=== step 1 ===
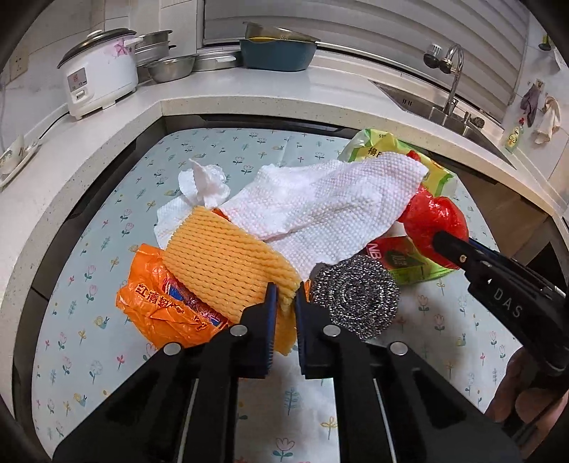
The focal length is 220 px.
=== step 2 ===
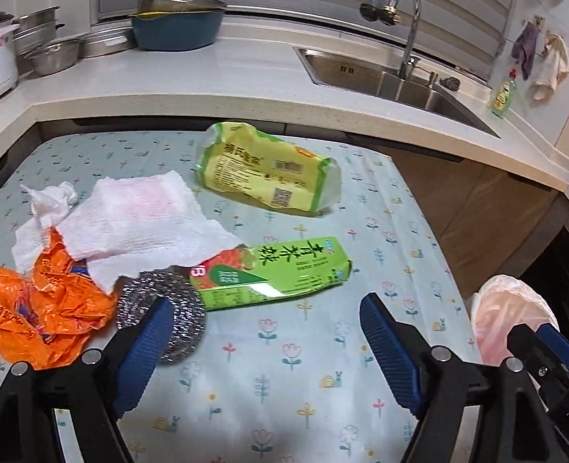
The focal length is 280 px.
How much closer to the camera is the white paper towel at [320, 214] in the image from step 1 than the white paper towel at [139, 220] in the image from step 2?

2.7 in

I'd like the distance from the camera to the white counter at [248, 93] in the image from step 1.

~14.7 in

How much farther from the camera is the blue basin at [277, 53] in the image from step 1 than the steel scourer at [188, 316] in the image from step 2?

12.4 in

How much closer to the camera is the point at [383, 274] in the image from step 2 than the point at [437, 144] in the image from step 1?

3.0 in

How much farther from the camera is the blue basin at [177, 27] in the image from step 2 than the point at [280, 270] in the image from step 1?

15.8 in

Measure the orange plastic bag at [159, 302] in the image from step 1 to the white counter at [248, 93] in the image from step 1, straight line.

~15.8 in

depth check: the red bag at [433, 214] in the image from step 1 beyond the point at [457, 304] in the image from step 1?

nope

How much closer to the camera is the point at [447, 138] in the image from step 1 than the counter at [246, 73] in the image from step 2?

4.9 in

